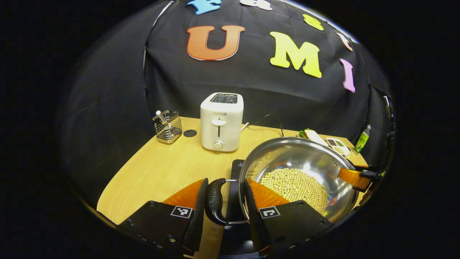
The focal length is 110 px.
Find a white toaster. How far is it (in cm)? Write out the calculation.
Position in the image: (221, 108)
Edge pixels: (200, 120), (241, 123)
Span in the image = √((241 − 200)² + (123 − 120)²) = 41 px
Actual span ≈ 10.9 cm
Distance from the camera = focal length × actual span ÷ span in the image = 110 × 10.9 ÷ 41 = 29.2 cm
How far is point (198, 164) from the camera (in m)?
0.29
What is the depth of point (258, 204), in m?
0.08
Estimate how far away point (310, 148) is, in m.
0.22
